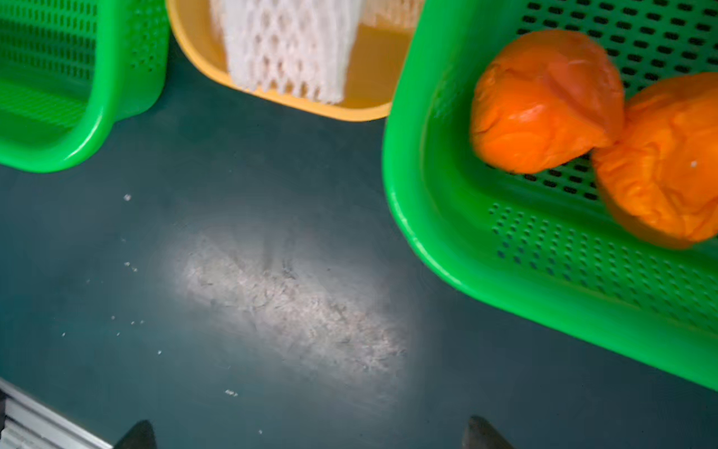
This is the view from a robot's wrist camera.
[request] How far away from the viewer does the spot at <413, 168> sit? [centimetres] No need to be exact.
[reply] Approx. 18 cm.
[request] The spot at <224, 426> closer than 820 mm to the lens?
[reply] Yes.
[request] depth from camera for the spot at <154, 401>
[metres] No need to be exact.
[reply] Approx. 0.35 m.
